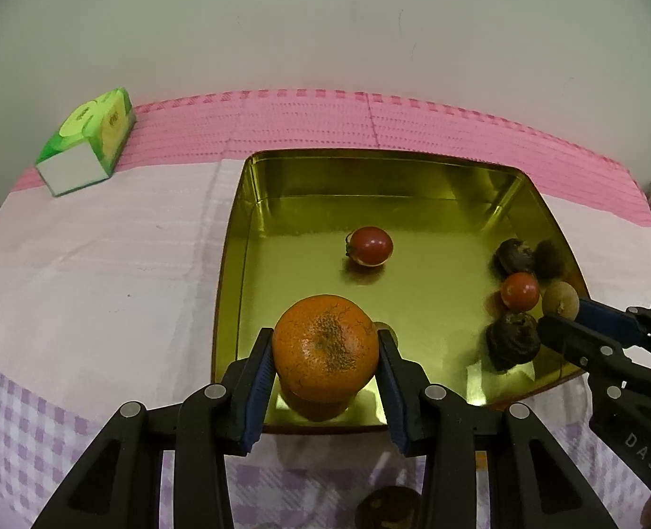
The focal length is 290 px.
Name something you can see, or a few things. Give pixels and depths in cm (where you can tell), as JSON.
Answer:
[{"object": "orange tangerine", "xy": [325, 357], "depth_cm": 9.4}, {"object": "green tissue box", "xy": [86, 139]}, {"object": "gold tray", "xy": [230, 272], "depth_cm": 15.5}]

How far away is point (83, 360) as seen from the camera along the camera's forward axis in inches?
5.86

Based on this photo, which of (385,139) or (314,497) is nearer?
(314,497)

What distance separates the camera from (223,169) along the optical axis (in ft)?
0.82

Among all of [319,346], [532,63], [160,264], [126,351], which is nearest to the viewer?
[319,346]

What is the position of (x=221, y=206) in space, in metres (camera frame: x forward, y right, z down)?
(0.228, -0.086, -0.048)

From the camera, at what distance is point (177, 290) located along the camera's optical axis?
185 millimetres

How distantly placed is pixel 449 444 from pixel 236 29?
422mm

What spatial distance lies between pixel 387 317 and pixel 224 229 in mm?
136

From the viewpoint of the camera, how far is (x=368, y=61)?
1.006ft

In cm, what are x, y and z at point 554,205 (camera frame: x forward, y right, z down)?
(25.9, 26.8, -6.8)

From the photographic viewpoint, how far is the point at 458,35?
0.26 metres

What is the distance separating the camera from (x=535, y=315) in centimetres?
18.5

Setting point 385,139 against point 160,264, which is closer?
point 160,264

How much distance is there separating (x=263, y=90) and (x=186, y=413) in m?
0.39

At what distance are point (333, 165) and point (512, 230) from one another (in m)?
0.17

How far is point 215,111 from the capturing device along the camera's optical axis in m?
0.31

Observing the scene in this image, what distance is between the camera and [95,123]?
21.3 centimetres
